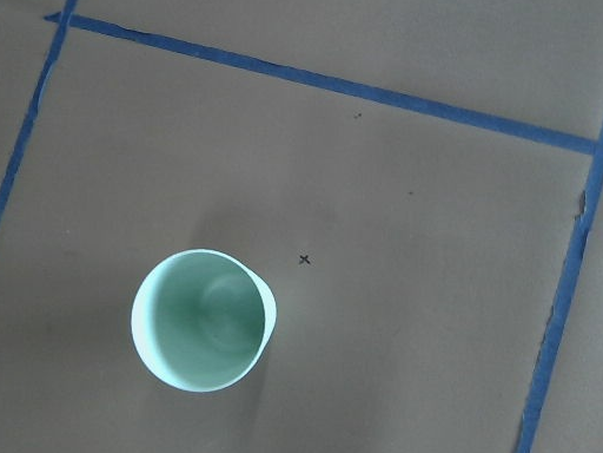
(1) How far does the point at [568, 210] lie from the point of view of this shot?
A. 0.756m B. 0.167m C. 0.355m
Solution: C
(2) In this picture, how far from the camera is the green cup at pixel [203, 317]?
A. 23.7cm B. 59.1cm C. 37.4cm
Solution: C
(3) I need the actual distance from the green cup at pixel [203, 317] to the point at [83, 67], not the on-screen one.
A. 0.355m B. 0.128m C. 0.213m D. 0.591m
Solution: C
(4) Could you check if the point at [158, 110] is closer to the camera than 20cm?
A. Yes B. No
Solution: B
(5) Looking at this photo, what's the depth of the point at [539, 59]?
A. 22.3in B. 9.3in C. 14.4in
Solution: C
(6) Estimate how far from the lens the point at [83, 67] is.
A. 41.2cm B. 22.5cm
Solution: A
